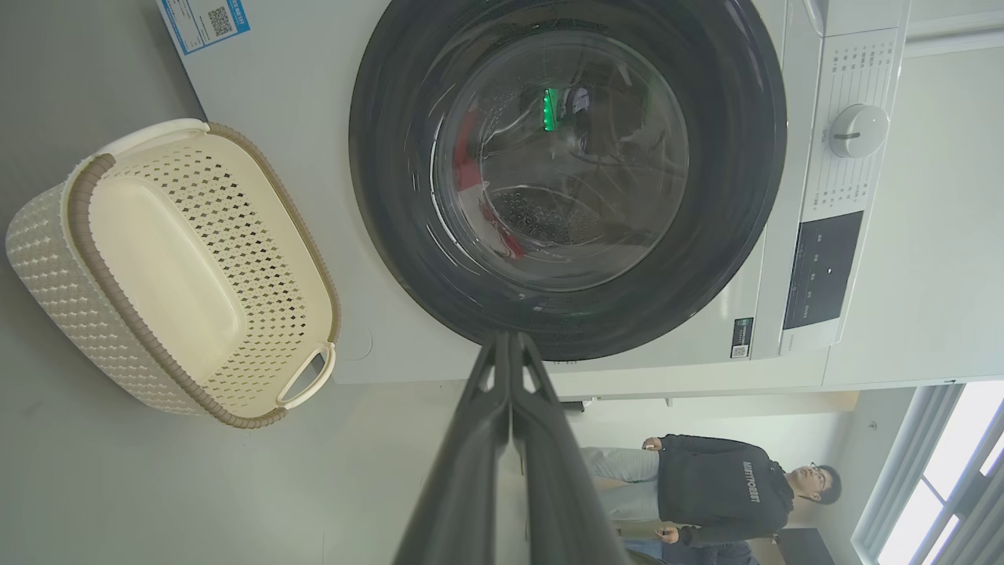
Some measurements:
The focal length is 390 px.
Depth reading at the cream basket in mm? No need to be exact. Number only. 421
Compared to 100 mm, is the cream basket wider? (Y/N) Y
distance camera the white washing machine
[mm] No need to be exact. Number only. 468
